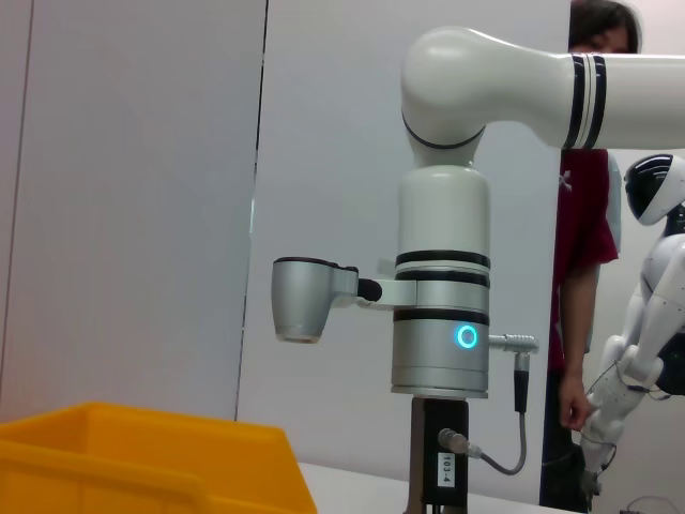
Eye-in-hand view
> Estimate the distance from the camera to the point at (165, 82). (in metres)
0.717
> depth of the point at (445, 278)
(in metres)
0.488
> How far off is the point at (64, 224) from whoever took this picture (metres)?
0.592
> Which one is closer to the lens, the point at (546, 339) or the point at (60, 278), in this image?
point at (60, 278)
